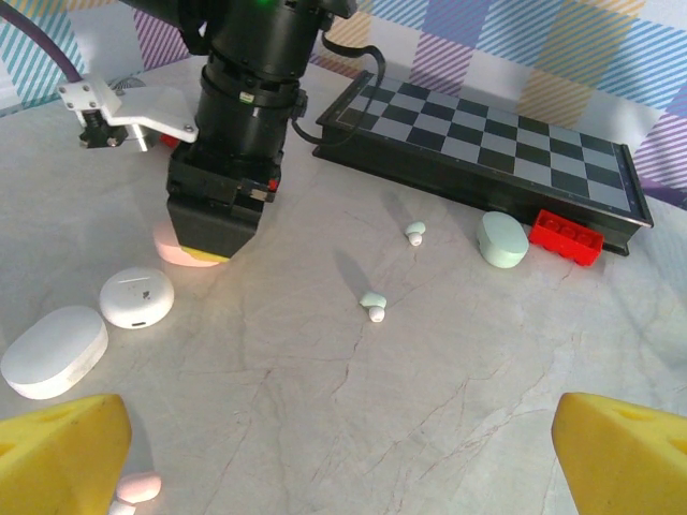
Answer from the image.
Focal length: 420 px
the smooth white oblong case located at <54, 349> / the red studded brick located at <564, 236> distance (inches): 17
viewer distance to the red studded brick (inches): 16
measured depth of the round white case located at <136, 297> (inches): 11
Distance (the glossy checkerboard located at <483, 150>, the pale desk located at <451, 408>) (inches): 12
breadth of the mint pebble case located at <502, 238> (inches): 2
